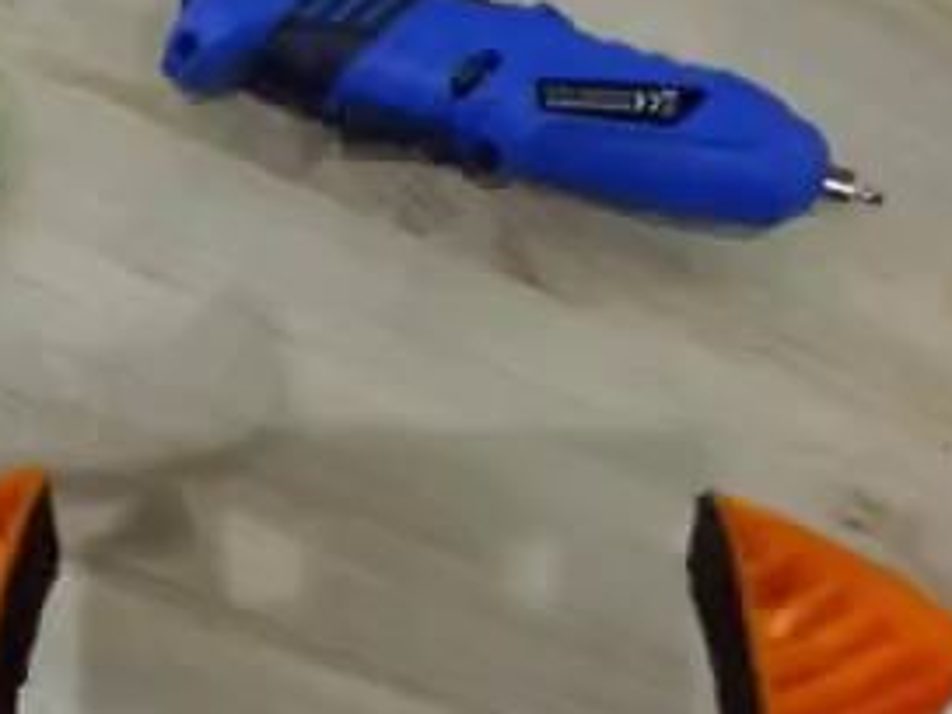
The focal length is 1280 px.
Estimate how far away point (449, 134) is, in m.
0.380
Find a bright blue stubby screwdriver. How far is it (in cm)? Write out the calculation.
Position in the image: (442, 71)
Opposite edges: (510, 177), (550, 7)
Size in pixels = √((550 - 510)² + (177 - 7)²) = 175 px
Real size ≈ 5.2 cm
Distance = focal length · real size / size in pixels = 1280 · 5.2 / 175 = 38.0 cm
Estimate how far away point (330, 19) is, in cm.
37.0
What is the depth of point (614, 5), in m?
0.421
